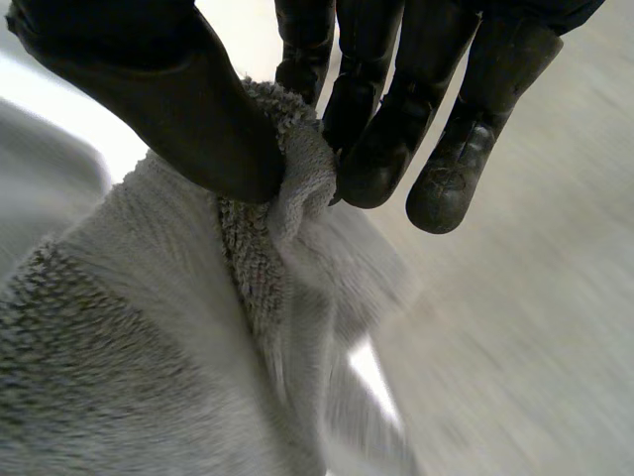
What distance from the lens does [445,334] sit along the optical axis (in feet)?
1.988

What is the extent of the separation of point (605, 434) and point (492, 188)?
358mm

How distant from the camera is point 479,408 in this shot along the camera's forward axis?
55.5 centimetres

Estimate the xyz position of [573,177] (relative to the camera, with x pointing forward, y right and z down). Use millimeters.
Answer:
(563, 378, -84)

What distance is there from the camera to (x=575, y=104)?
1.918 ft

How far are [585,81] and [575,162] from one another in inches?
5.08

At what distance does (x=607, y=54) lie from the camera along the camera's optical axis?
1.892 ft

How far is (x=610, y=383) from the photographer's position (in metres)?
0.484

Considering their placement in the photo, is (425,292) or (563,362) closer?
(563,362)

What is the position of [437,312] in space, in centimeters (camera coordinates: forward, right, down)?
(62.1, 19.7, 12.4)

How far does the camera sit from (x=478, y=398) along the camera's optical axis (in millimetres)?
559

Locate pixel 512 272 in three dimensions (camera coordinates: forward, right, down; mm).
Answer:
(576, 295, 56)

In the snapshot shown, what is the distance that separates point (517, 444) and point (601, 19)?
2.096 feet

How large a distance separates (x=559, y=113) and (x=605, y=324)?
316 millimetres

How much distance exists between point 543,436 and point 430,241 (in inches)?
12.30

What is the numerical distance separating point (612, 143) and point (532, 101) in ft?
0.435

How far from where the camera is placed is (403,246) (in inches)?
26.74

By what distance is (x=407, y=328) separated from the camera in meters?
0.640

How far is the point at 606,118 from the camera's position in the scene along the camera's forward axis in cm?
55.7
